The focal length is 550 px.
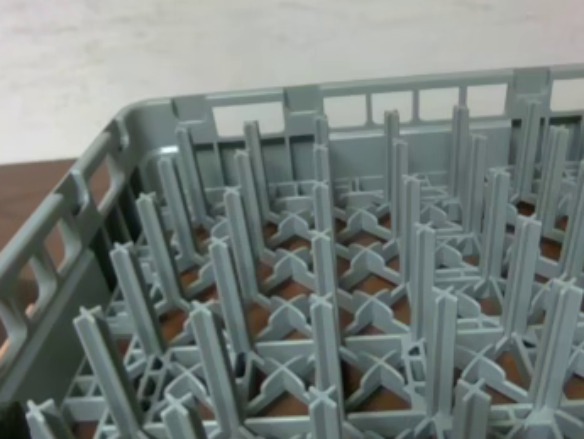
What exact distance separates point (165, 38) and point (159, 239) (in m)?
0.298

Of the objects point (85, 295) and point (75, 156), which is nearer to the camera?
point (85, 295)

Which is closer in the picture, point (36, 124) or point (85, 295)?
point (85, 295)

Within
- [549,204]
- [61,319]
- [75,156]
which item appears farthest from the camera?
[75,156]

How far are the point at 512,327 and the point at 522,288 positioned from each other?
0.029m

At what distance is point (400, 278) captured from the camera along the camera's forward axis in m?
0.364

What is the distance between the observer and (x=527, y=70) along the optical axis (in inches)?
17.38

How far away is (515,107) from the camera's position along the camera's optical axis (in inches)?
17.90

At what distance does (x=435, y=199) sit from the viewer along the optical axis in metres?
0.441

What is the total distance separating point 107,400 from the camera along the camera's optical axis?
0.267m

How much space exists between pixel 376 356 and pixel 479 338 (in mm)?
62

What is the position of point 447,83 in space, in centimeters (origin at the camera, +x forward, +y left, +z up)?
(44.5, -12.7, 10.9)

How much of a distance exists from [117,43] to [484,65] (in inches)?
14.85

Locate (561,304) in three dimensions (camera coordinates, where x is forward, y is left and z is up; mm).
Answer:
(229, -116, -36)

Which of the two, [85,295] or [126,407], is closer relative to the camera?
[126,407]

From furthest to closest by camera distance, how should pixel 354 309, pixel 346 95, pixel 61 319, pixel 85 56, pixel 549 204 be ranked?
pixel 85 56
pixel 346 95
pixel 549 204
pixel 354 309
pixel 61 319

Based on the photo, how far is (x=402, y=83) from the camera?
44.9 cm

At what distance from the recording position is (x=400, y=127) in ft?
1.394

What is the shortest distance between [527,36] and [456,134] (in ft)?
0.599

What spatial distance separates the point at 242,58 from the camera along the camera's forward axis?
57.5 cm

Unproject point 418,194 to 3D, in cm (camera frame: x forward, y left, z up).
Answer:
(32.0, -7.5, 1.5)

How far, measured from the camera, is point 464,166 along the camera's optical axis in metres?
0.442

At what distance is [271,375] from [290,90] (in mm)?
250
